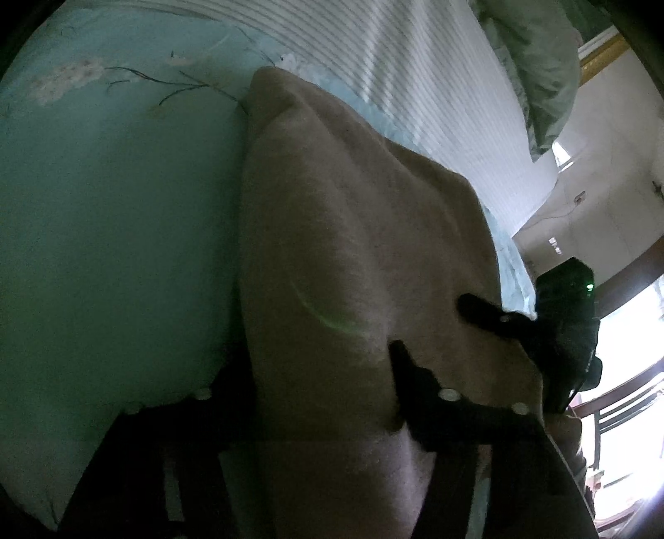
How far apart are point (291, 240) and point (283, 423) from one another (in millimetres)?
66

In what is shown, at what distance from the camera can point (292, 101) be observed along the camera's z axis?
0.429ft

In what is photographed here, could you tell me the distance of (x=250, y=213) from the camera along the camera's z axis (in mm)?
106

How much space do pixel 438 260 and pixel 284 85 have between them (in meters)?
0.17

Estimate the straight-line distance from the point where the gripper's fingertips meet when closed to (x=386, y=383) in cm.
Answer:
5.0

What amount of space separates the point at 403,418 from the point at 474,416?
1.13 inches

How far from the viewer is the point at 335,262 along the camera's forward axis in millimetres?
94

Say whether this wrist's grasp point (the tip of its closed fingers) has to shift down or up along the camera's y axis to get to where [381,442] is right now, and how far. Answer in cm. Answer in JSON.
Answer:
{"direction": "down", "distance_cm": 2.1}

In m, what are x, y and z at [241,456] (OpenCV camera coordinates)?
(-0.034, 0.070, 0.080)

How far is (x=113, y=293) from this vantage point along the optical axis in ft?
0.24

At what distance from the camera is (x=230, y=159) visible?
130mm

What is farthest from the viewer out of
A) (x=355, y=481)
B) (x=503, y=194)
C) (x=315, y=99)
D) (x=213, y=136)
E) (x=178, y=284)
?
(x=503, y=194)

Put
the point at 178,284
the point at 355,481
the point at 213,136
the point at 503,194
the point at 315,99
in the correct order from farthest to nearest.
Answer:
the point at 503,194 → the point at 315,99 → the point at 213,136 → the point at 178,284 → the point at 355,481

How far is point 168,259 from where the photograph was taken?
0.301 feet

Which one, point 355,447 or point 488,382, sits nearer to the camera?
point 355,447

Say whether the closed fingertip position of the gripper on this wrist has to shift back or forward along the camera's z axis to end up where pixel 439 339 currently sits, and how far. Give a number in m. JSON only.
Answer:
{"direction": "forward", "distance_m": 0.029}

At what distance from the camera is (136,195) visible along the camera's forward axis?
89mm

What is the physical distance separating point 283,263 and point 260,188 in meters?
0.04

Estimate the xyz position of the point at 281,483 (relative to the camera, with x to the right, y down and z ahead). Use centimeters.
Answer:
(-1.6, 7.1, 6.8)

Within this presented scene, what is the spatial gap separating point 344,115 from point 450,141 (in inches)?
13.20

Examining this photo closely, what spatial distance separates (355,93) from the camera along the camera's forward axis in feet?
0.92

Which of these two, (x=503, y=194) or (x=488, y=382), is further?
(x=503, y=194)

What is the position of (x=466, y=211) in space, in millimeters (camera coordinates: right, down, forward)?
(132, -65, 214)

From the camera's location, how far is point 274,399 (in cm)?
8.0

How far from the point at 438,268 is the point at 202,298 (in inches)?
6.28

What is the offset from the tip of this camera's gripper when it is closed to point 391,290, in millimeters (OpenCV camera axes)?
(37, -28, 14)

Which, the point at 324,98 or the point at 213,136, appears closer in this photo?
the point at 213,136
